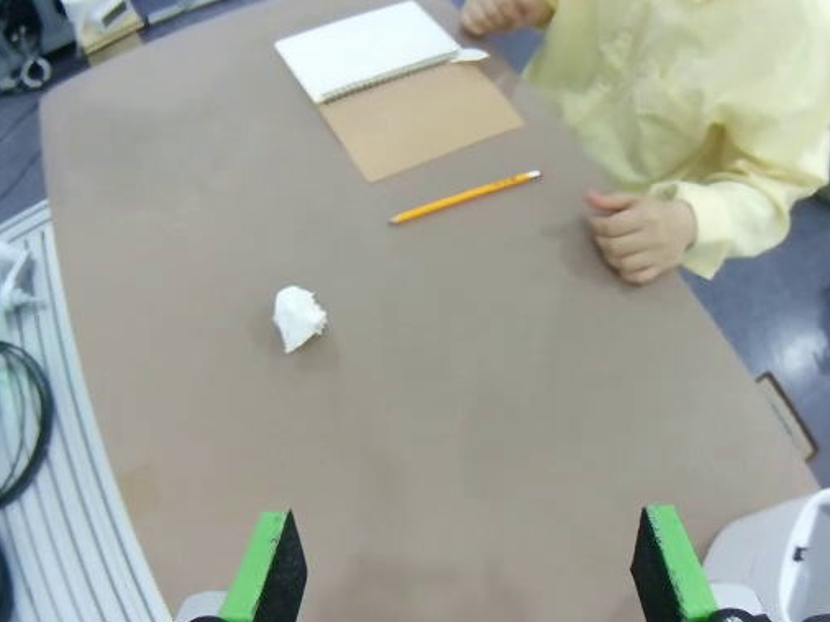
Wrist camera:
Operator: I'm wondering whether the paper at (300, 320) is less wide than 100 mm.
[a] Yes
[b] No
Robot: [a] Yes
